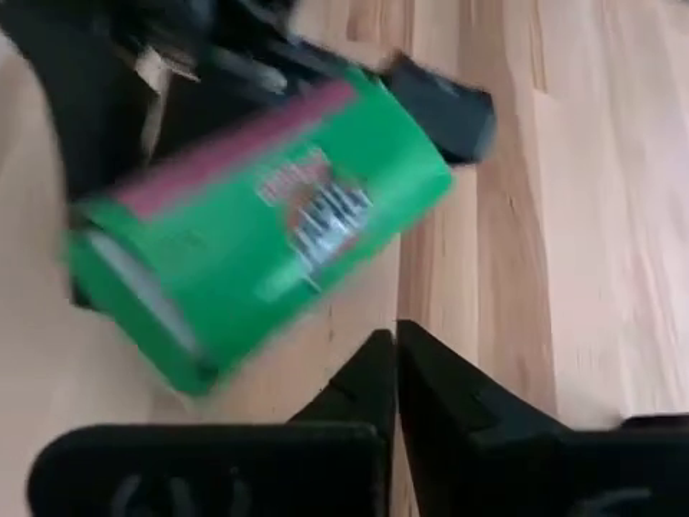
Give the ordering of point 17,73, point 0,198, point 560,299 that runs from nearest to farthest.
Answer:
point 0,198, point 17,73, point 560,299

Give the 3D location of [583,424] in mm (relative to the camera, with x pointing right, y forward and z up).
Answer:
(120, 230, -83)

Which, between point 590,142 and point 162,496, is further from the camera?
point 590,142

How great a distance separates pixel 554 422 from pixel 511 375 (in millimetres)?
182

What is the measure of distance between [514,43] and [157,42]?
0.28 metres

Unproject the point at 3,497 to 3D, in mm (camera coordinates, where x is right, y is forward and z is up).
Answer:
(-116, 160, -82)

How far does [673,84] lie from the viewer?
36.1 cm

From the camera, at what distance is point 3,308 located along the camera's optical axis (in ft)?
0.59

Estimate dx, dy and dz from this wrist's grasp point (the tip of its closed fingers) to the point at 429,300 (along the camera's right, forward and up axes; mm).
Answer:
(30, 123, -3)

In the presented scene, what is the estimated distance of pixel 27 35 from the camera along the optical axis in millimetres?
105

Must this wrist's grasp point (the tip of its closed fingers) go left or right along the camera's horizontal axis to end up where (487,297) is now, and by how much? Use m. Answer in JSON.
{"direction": "right", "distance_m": 0.062}

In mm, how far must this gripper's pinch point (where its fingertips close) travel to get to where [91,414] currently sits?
133

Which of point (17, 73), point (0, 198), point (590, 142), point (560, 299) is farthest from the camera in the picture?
point (590, 142)

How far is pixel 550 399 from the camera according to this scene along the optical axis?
0.23 metres

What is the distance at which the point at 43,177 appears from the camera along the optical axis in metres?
0.20

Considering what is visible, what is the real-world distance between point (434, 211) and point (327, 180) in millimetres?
161

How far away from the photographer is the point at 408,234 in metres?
0.24

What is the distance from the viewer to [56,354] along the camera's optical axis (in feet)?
0.59

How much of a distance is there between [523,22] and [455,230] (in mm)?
193

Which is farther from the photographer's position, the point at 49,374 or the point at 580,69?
the point at 580,69

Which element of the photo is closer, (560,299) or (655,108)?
(560,299)

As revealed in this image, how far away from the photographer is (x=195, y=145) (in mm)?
121

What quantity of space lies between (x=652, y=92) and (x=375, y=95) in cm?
34.4

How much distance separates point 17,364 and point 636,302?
31.0cm

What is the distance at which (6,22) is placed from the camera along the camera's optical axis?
104mm

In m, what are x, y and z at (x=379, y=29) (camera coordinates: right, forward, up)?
(0.022, 0.293, 0.145)

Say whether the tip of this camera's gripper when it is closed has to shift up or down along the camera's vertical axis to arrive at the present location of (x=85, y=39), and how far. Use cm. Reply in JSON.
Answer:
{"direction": "up", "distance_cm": 6.9}
